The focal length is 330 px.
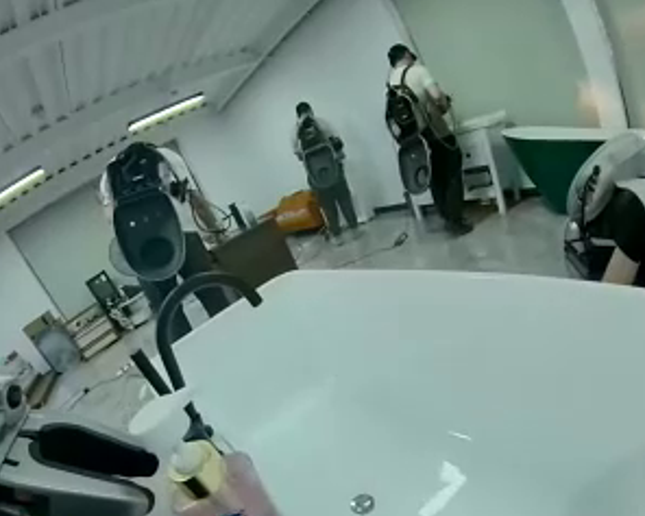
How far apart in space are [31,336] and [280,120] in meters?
4.932

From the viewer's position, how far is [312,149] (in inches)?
152.76

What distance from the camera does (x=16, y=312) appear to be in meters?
3.570

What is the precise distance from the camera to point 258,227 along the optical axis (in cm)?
207.3

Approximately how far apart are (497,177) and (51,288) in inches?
223.37

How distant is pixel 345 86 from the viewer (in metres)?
4.060

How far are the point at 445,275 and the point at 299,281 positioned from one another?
0.625m

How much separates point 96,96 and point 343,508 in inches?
183.78

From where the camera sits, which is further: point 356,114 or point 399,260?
point 356,114

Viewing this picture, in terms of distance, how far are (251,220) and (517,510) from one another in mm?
2144

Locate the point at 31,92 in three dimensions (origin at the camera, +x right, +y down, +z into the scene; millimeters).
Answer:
(-2605, -1834, 2448)

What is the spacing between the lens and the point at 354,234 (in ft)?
13.240

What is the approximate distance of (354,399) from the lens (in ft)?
3.789

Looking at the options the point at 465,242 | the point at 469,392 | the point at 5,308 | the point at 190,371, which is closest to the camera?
the point at 469,392

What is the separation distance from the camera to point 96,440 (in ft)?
0.623

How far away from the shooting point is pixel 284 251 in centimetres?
216.0

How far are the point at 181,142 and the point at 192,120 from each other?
422 millimetres

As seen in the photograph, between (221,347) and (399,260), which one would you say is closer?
(221,347)

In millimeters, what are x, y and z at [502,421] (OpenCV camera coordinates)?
(483, 385, 747)

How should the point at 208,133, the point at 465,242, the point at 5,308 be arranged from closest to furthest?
the point at 465,242
the point at 5,308
the point at 208,133

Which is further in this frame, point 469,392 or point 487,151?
point 487,151

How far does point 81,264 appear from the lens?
4.210 meters

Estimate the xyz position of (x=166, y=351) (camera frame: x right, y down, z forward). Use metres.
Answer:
(-0.262, 0.149, 0.497)
